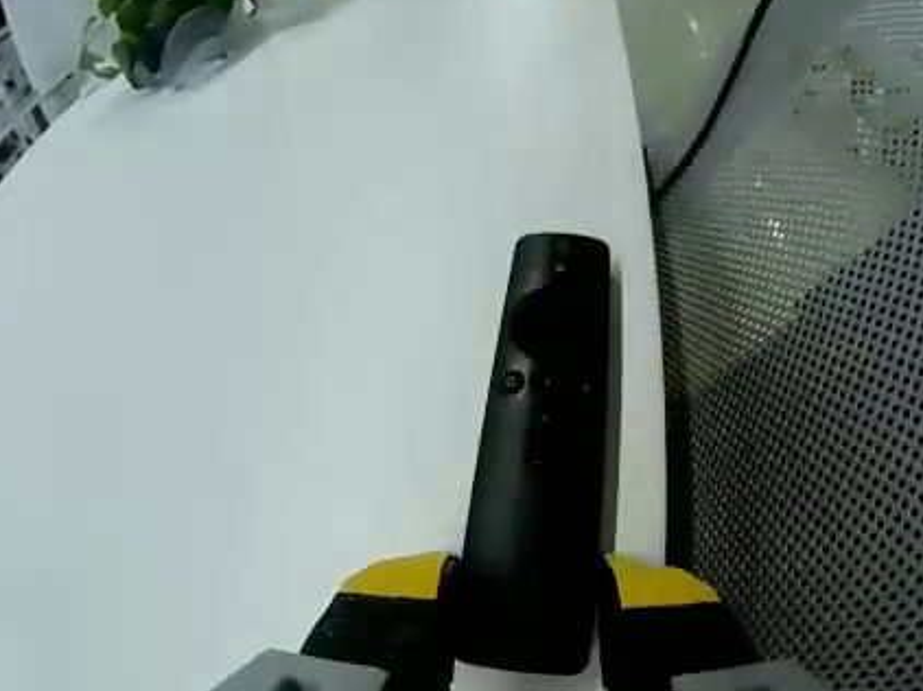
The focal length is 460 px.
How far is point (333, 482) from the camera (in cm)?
14.0
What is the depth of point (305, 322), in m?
0.178
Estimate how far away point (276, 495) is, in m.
0.136
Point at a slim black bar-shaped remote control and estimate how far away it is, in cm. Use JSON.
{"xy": [523, 578], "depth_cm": 10.2}
